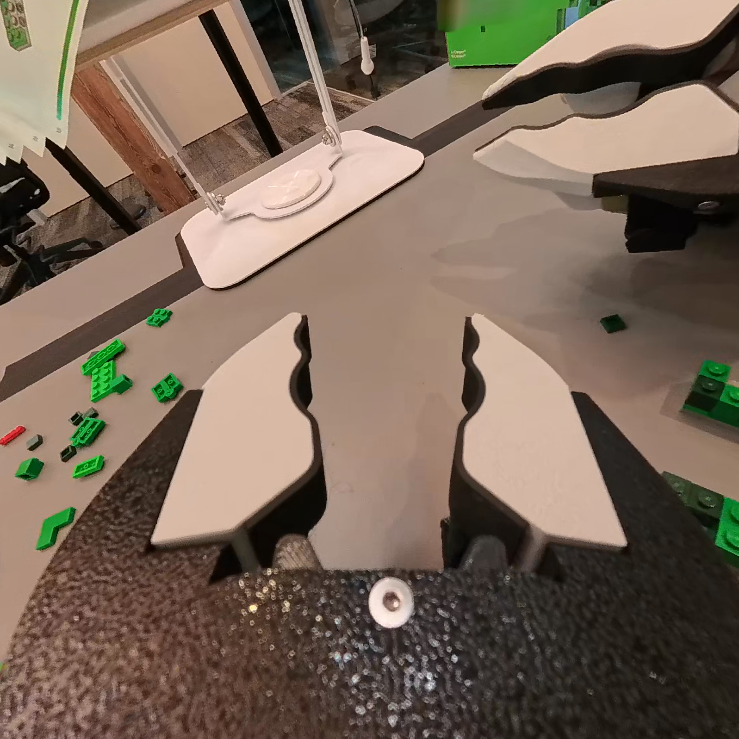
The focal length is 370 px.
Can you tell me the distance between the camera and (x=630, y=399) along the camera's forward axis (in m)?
0.153

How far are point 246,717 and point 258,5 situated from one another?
4.014 meters

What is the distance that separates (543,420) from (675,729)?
0.050 m

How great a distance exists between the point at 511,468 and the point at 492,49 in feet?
1.665

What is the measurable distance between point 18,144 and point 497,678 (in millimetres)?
320

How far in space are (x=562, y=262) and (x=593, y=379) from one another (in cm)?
8.1

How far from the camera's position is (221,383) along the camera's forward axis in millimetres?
95

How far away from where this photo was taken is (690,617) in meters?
0.052

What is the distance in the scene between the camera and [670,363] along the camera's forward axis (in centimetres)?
15.5

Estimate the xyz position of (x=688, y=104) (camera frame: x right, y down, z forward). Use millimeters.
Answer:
(109, -90, 114)

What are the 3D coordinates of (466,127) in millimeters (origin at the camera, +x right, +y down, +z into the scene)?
(95, -236, 339)

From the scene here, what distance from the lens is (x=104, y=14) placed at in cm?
20.7

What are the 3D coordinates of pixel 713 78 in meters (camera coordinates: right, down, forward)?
(0.133, -0.112, 0.128)

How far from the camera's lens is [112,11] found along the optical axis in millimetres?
208

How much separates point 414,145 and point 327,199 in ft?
0.352

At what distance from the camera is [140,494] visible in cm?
7.1

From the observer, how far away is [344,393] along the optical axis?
20.5cm

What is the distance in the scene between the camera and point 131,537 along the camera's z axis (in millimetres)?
65
